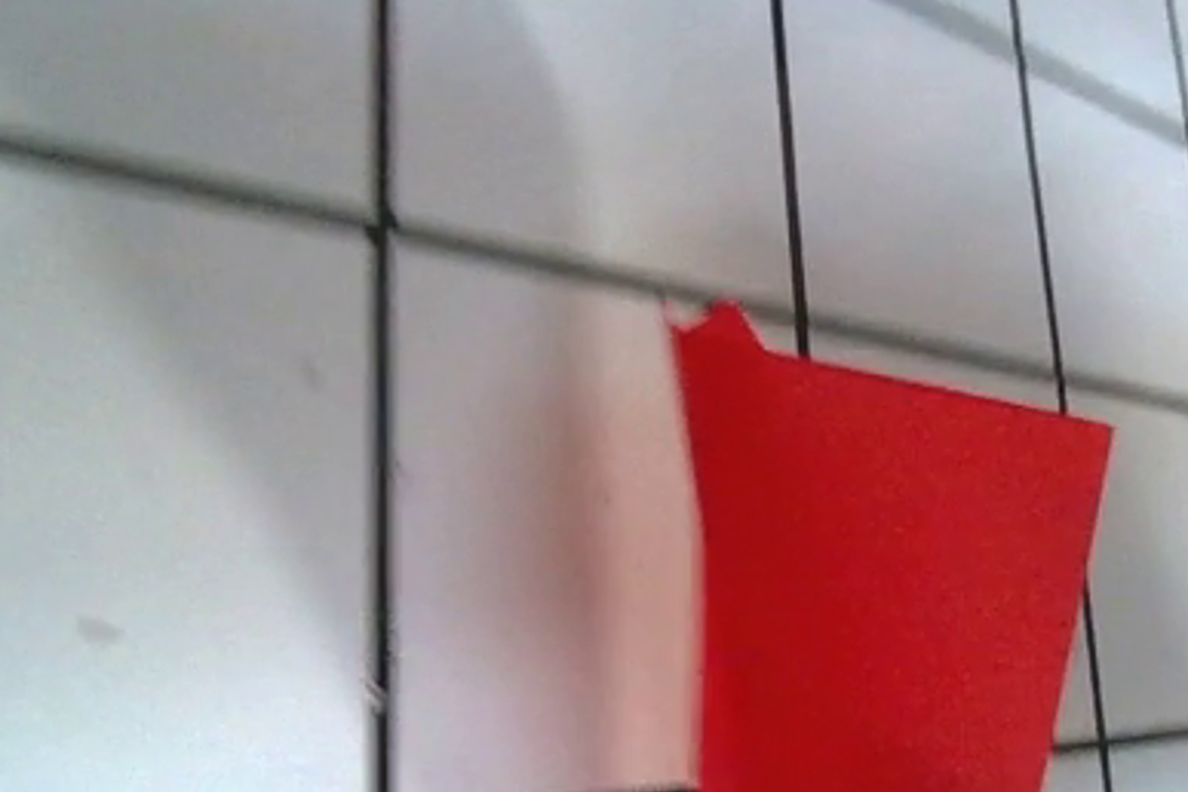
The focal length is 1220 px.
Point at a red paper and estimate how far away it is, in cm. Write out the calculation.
Location: (897, 526)
Opposite edges: (704, 704), (1059, 683)
Size in the image = sqrt((1059 - 704)^2 + (704 - 683)^2) = 356 px
Physical size ≈ 5.5 cm
Distance = focal length * physical size / size in the image = 1220 * 5.5 / 356 = 18.8 cm
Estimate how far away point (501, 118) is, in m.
0.230
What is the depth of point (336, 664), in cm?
18.9
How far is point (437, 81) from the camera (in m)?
0.223
